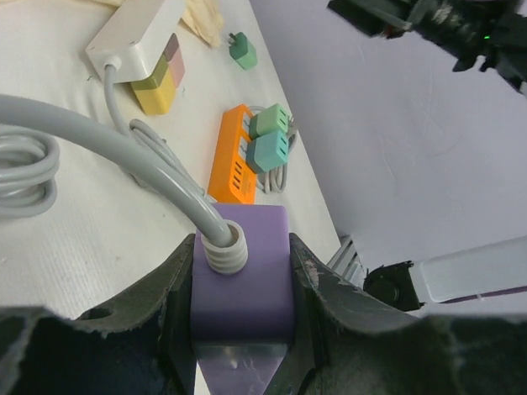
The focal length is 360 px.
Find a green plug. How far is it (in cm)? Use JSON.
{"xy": [241, 50], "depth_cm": 58.4}
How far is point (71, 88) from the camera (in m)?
0.292
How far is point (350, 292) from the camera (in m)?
0.086
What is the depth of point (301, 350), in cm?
10.0
